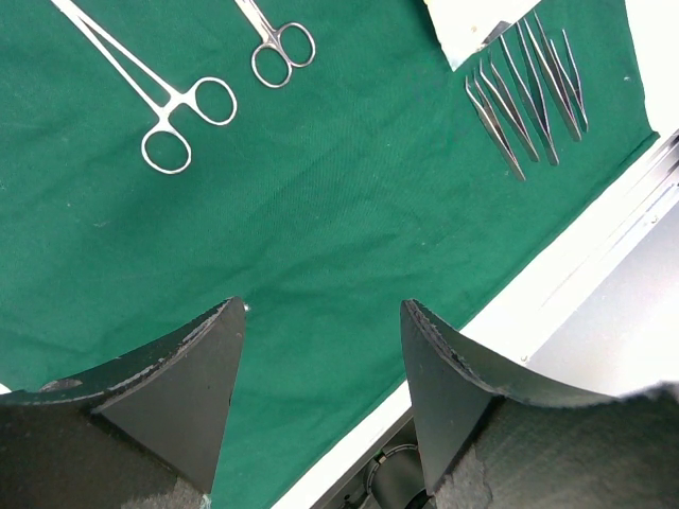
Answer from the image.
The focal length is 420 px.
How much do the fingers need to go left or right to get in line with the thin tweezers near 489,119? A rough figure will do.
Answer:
Around 13 centimetres right.
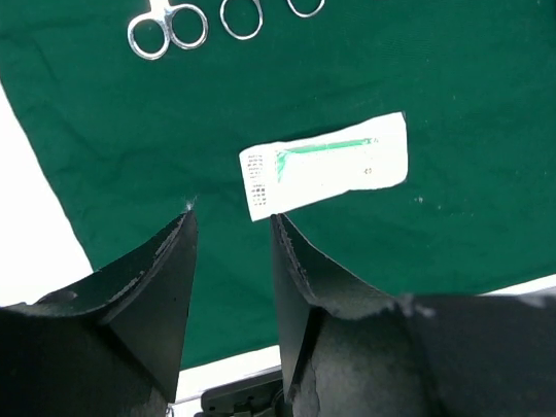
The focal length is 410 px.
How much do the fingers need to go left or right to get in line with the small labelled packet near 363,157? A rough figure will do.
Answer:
Around 9 centimetres right.
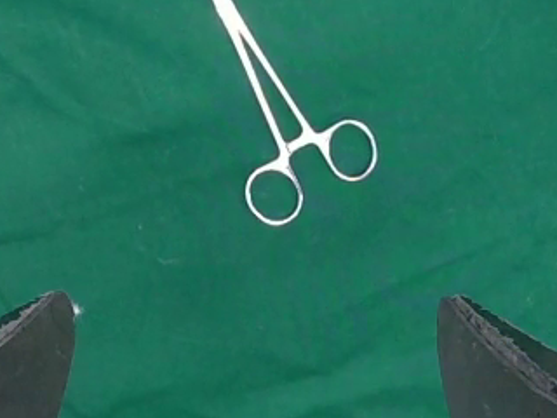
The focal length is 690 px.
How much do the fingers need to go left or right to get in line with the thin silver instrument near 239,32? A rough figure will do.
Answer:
Around 2 centimetres left.
